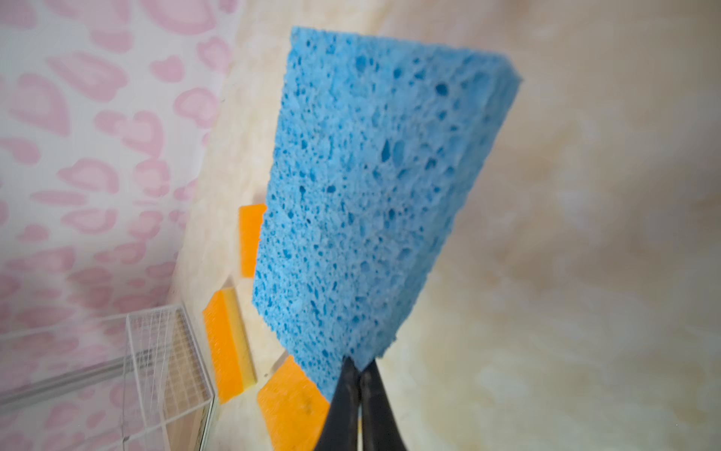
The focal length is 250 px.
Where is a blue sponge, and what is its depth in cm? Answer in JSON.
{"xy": [391, 116], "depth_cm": 6.6}
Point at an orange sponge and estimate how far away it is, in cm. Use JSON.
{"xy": [291, 401], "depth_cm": 20.4}
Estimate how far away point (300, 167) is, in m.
0.094
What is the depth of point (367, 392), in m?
0.074
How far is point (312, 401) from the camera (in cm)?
18.5
